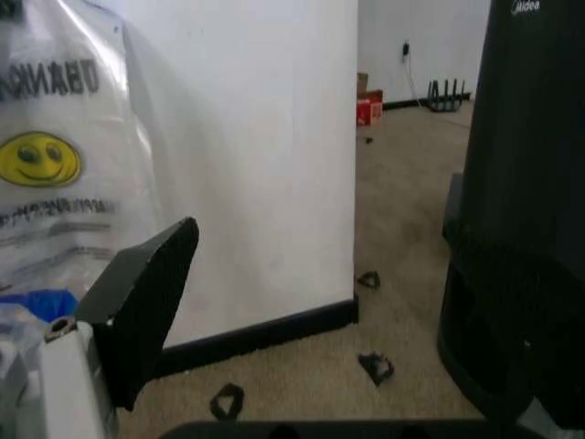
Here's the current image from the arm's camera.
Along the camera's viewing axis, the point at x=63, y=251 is 46.8 cm out.
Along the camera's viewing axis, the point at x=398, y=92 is 274.4 cm out.
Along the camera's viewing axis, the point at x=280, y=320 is 64.8 cm out.
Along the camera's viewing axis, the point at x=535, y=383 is 8.0 cm out.
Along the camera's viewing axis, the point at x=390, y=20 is 256.3 cm out.
